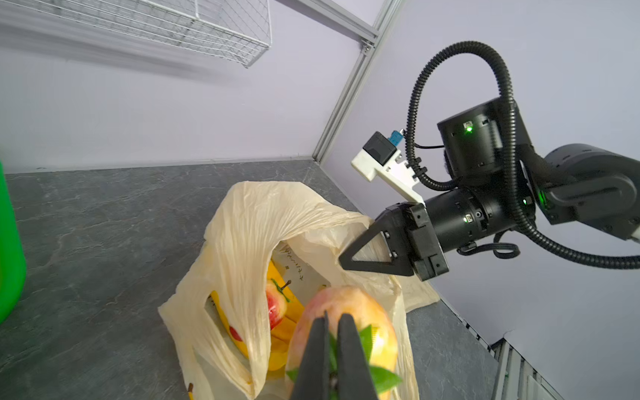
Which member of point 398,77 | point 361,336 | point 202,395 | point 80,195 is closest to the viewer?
point 361,336

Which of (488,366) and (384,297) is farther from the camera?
(488,366)

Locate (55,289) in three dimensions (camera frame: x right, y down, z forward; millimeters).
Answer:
(-318, 100, 319)

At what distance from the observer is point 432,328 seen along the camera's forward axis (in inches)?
21.51

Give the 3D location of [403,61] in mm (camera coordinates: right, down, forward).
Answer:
(236, -365, 688)

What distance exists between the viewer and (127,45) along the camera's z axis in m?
0.403

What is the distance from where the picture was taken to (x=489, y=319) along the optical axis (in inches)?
25.36

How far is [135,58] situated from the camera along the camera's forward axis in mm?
420

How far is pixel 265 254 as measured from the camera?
258 millimetres

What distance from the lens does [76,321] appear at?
1.006 ft

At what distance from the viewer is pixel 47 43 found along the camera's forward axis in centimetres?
35.0

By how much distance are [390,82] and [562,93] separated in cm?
38.5

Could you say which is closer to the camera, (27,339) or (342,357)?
(342,357)

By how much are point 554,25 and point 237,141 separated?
0.738 metres

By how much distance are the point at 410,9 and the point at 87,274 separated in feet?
2.798

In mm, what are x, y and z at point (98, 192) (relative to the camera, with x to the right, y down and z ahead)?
(-368, -13, 431)

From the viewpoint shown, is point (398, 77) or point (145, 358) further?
point (398, 77)

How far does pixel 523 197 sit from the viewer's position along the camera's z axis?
9.28 inches

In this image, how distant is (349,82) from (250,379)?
0.756 metres

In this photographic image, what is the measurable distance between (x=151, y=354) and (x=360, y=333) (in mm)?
333

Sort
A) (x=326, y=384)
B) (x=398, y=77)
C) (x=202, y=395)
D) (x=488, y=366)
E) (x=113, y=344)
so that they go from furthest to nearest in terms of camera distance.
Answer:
1. (x=398, y=77)
2. (x=488, y=366)
3. (x=113, y=344)
4. (x=202, y=395)
5. (x=326, y=384)

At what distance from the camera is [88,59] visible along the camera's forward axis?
386 mm

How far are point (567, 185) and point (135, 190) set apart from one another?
23.59 inches
